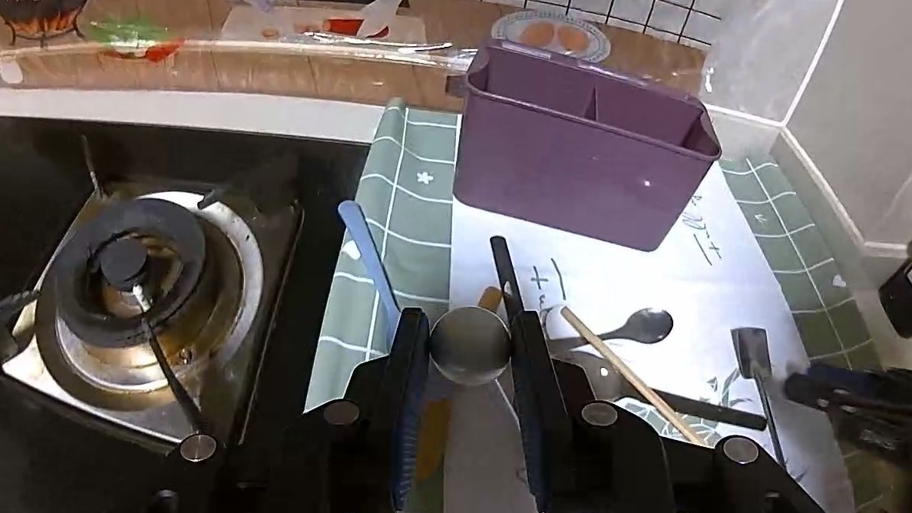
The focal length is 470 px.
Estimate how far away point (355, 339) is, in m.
0.260
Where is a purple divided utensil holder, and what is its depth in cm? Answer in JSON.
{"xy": [573, 146], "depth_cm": 31.6}
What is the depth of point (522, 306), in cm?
30.3
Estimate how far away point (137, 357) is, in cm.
21.3
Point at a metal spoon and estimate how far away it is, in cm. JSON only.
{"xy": [646, 326], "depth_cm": 31.0}
